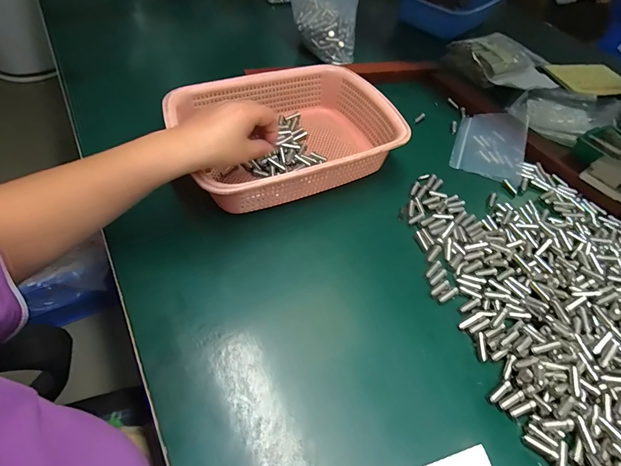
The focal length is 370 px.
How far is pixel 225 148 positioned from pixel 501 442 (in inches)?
14.83

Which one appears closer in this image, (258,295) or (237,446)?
(237,446)

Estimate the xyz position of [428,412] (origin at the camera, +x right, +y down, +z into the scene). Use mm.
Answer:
(113, 169, 360)

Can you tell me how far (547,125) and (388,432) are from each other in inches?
24.63

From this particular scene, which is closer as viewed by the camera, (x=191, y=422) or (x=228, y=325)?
(x=191, y=422)

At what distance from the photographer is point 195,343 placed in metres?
0.375

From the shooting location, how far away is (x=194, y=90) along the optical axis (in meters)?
0.524

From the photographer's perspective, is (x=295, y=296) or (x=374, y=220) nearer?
(x=295, y=296)

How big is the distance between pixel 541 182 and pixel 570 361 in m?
0.295

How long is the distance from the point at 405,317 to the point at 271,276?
0.510ft

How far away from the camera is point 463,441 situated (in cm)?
34.3

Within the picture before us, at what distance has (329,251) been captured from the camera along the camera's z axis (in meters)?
0.441

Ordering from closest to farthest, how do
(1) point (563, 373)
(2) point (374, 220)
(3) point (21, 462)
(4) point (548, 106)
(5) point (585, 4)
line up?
(3) point (21, 462) < (1) point (563, 373) < (2) point (374, 220) < (4) point (548, 106) < (5) point (585, 4)

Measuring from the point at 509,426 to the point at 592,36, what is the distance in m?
2.535

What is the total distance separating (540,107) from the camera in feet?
2.282

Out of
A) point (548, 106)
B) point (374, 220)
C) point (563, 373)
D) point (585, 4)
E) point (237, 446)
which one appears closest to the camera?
point (237, 446)

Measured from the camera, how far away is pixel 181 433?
318 millimetres

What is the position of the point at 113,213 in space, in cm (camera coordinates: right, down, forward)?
(-19.5, -2.1, 37.1)

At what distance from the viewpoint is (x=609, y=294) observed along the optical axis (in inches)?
15.95

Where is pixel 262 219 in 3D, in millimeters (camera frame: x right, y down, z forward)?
(-61, -19, 471)

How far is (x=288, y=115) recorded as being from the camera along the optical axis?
606mm

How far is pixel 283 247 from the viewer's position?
0.445 m

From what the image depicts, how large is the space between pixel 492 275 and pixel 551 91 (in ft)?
1.674
